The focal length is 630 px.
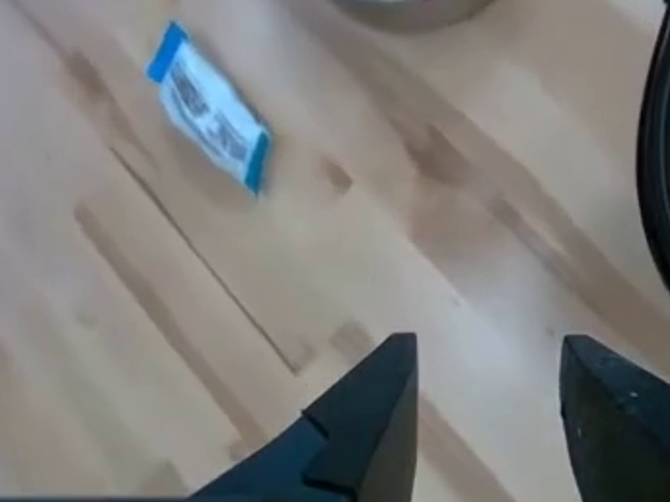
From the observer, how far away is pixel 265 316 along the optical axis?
32.1 centimetres

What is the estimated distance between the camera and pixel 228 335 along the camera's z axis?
0.331 meters

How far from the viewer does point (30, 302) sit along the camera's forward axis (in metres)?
0.391

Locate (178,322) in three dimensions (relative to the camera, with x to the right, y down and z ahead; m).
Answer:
(-0.079, 0.037, 0.345)

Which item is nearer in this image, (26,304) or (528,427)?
(528,427)

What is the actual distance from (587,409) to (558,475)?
19.6 cm

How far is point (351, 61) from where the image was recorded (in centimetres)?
30.1

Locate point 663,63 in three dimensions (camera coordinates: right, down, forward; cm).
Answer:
(7.6, -4.4, 13.8)

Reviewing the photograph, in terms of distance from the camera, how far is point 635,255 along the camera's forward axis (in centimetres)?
24.3

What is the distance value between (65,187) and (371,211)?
18.4cm

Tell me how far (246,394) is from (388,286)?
3.68 inches

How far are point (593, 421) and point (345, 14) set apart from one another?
0.851ft

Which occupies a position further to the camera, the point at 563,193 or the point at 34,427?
the point at 34,427

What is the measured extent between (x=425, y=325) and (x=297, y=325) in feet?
0.215

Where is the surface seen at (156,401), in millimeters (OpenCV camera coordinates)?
(-91, 79, 350)

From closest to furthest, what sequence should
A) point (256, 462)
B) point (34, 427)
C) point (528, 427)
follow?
point (256, 462) < point (528, 427) < point (34, 427)

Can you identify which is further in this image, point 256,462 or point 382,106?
point 382,106

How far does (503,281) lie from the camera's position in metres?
0.268

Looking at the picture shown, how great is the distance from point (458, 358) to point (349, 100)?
130 millimetres

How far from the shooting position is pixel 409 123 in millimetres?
288

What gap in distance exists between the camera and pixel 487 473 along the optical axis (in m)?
0.270

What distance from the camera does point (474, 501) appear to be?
27.2 cm

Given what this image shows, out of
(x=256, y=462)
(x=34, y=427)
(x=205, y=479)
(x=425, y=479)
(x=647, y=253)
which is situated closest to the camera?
(x=256, y=462)
